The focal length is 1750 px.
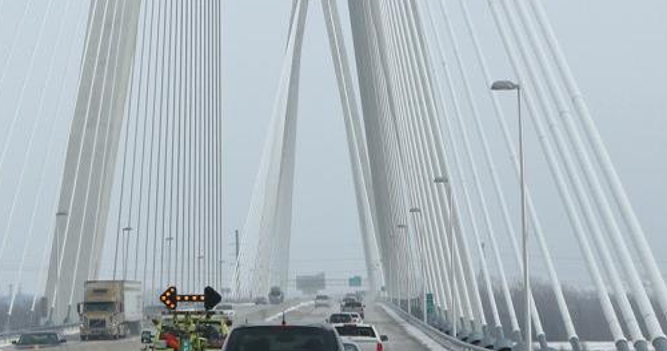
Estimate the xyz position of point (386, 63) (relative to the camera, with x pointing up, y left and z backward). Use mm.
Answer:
(4742, -2233, -74372)

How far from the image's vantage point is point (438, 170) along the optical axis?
221ft

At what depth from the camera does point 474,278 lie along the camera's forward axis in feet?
205

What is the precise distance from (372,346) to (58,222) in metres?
14.1

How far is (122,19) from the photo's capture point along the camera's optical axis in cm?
5063

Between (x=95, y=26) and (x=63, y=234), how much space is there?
297 inches

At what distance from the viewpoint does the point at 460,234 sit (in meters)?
63.0

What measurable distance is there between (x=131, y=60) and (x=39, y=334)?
76.0ft

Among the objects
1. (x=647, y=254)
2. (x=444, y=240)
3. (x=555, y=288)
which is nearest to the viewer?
(x=647, y=254)

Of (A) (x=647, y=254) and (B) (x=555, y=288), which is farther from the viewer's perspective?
(B) (x=555, y=288)

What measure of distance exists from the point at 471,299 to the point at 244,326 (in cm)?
4306

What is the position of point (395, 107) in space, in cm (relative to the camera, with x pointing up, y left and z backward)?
(289, -264, -7462)

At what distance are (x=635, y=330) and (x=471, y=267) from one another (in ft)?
98.5

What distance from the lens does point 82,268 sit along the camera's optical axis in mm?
54987

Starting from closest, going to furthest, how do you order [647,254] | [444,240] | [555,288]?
1. [647,254]
2. [555,288]
3. [444,240]

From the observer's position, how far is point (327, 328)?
20861 mm

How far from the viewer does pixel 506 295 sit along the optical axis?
182 feet

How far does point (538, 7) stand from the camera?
1420 inches

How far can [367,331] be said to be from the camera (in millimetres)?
47553

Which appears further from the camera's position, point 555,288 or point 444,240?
point 444,240

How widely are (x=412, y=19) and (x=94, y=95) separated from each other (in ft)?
44.6

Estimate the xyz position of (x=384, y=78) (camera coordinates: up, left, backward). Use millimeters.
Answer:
(4343, -2294, -78362)
